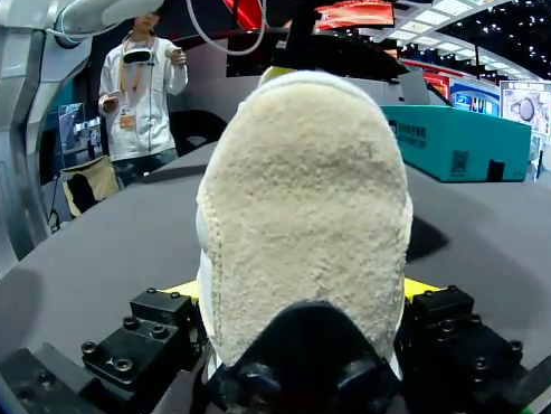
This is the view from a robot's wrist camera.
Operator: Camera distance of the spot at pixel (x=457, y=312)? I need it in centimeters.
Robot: around 5.7 centimeters
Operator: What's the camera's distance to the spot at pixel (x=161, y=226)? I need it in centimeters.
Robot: around 25.9 centimeters
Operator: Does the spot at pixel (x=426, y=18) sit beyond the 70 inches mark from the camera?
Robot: yep
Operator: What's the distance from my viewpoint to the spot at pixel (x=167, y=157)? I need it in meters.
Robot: around 1.212 meters
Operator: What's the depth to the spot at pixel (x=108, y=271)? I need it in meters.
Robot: around 0.174 meters
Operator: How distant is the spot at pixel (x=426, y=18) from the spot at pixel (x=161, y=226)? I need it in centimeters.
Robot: around 726.5 centimeters
